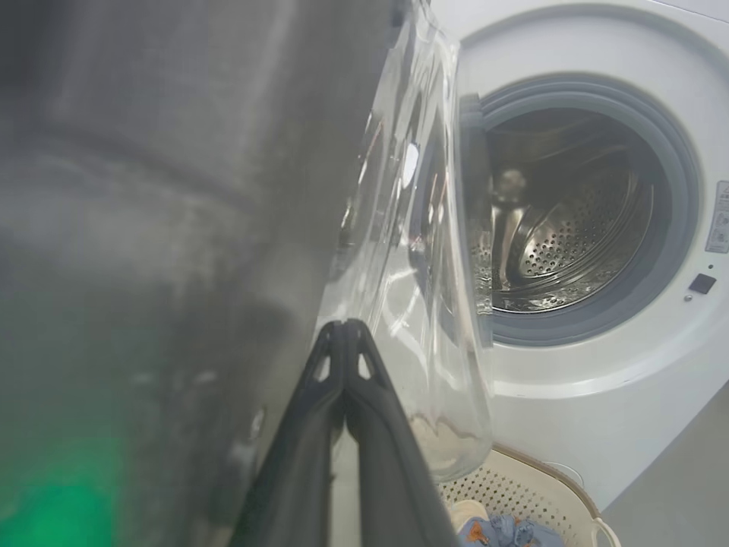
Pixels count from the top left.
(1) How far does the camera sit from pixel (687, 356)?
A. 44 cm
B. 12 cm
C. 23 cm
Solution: A
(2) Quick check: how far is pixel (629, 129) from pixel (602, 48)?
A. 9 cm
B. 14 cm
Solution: A
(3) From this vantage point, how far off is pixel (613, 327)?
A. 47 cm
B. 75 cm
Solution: A
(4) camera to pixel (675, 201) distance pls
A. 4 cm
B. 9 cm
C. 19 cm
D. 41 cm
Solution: D
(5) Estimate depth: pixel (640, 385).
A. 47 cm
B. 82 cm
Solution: A
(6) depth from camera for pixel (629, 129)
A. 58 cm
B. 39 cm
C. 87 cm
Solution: B
